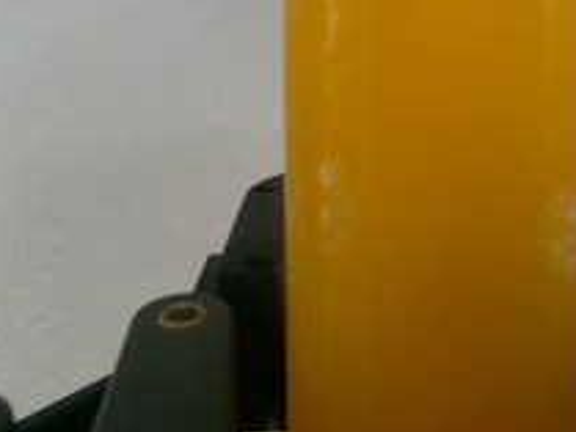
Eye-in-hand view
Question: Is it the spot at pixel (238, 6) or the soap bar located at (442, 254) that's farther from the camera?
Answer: The spot at pixel (238, 6) is further away.

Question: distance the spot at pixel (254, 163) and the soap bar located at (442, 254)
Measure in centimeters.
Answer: Looks like 9.5 cm.

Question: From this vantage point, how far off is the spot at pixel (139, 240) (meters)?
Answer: Its depth is about 0.156 m.

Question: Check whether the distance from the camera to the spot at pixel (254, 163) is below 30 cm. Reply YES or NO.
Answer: YES

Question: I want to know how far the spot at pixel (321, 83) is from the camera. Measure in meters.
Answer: I'd estimate 0.069 m.

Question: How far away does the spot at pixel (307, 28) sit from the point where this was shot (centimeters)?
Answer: The depth is 6.9 cm.

